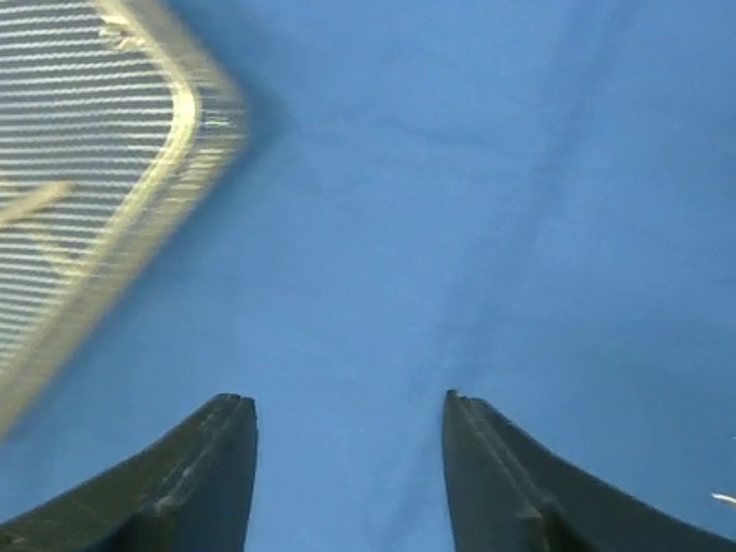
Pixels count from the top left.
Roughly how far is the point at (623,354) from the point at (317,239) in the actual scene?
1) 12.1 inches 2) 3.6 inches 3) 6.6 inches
3
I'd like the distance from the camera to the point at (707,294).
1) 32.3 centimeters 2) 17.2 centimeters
1
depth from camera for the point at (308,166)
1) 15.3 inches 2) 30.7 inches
1
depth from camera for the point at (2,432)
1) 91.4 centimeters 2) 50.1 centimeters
2
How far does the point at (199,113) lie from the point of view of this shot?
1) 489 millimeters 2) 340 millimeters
2
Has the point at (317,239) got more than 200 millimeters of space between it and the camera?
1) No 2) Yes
2
